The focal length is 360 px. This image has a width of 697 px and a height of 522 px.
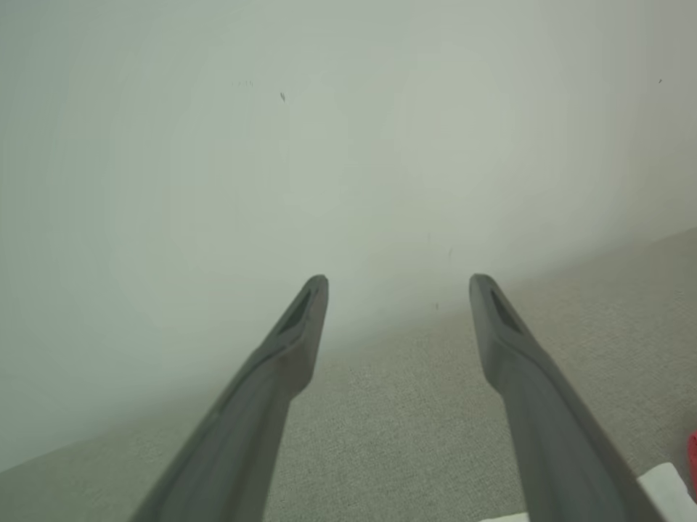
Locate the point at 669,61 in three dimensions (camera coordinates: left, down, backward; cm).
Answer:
(-49.6, -31.5, -47.6)

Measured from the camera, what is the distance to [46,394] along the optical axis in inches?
18.23

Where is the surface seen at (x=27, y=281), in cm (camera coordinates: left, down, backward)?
(34.7, 2.3, -40.8)

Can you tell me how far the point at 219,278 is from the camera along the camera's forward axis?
1.503ft

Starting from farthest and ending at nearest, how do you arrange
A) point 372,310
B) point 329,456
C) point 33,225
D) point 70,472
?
1. point 372,310
2. point 33,225
3. point 70,472
4. point 329,456

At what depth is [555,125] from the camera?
1.572 ft

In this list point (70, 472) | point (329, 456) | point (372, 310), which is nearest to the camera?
point (329, 456)

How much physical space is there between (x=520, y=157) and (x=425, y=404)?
1.271 feet

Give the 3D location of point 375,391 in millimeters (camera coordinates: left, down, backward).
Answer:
(-25, 118, -311)

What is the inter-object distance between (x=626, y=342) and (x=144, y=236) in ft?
1.678

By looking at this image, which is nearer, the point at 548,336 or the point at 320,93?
the point at 548,336

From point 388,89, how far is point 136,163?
0.931ft

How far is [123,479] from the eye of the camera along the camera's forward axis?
0.296m

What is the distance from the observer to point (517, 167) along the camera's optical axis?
49.2cm

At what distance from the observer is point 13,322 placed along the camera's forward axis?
1.383 feet

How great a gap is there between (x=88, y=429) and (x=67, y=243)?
26.8cm

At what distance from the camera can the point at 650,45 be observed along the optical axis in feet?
1.503

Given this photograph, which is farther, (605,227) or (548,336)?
(605,227)

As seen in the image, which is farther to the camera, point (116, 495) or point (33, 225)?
point (33, 225)

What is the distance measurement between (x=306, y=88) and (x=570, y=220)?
0.467 m

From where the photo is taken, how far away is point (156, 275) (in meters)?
0.439

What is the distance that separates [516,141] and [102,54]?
1.580 ft

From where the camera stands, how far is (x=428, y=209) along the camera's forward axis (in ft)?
1.595
